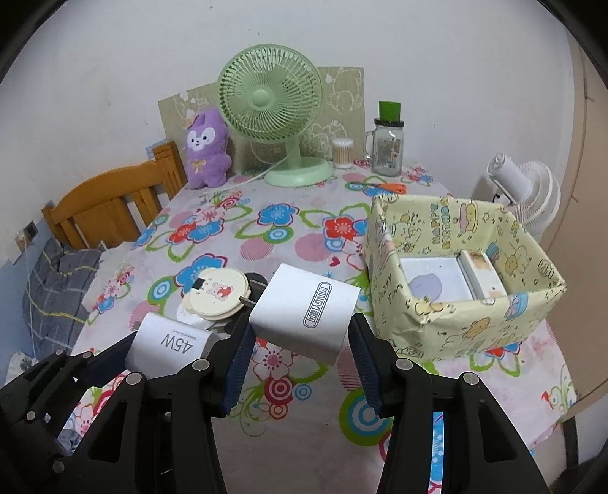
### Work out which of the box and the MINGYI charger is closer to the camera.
The MINGYI charger.

